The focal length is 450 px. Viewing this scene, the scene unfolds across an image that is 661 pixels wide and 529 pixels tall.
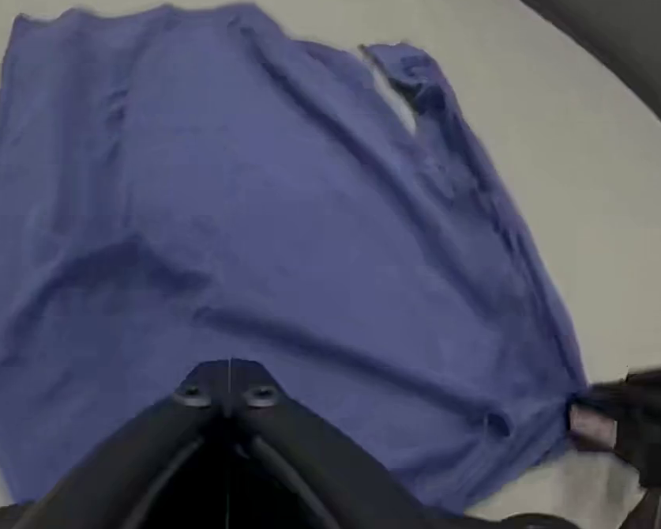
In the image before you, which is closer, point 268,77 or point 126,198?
point 126,198

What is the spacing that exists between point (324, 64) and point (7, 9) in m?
0.381

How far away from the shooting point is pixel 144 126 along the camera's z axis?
1.075 ft

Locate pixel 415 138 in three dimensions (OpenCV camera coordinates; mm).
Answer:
(85, -117, 420)

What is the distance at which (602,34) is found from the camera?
2.505 ft

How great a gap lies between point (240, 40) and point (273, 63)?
0.062 m

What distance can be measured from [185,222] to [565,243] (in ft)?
1.162

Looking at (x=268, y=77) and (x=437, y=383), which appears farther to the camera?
(x=268, y=77)

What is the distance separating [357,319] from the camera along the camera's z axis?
0.297 m

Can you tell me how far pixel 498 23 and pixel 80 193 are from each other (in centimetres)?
77.1

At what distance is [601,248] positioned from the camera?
1.428ft

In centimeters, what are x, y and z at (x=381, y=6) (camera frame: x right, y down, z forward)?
(9.4, -38.0, 60.6)

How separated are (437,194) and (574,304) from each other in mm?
162

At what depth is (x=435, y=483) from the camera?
0.255 meters

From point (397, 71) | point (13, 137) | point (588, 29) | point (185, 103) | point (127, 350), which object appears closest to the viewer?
point (127, 350)

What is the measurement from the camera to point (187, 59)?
39.0 cm

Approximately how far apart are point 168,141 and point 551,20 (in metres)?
0.936

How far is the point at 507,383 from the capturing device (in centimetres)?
30.3

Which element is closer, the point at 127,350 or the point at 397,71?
the point at 127,350

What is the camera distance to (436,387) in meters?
0.286

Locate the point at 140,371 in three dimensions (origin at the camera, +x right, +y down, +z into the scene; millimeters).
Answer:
(-100, 62, 231)

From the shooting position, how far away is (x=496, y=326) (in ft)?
1.075

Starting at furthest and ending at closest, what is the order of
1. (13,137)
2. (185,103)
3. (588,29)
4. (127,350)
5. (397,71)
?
(588,29)
(397,71)
(185,103)
(13,137)
(127,350)
